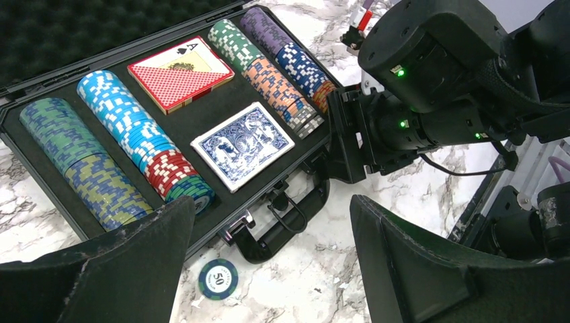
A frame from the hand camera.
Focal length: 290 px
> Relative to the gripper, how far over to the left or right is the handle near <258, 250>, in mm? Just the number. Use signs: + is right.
-23
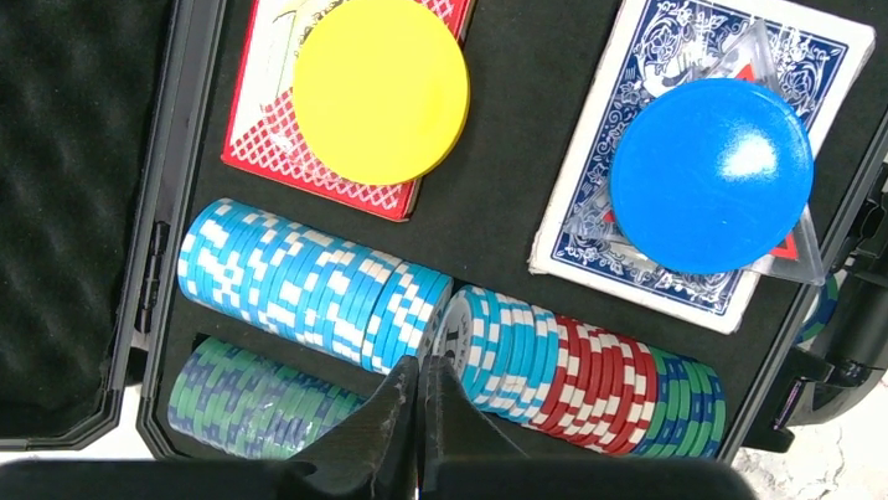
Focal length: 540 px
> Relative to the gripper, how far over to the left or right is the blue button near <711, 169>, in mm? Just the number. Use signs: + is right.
74
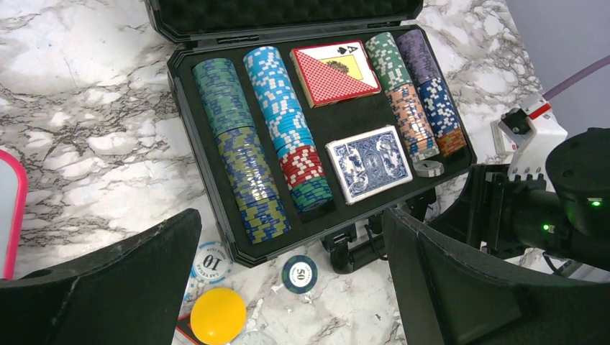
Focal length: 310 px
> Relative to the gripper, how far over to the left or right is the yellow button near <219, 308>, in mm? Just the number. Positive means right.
-75
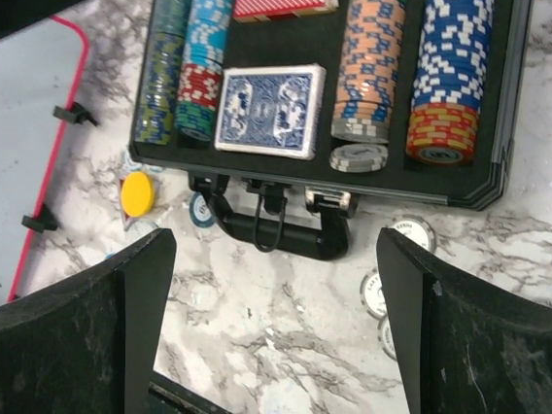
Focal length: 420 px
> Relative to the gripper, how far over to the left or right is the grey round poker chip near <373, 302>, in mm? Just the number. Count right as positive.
67
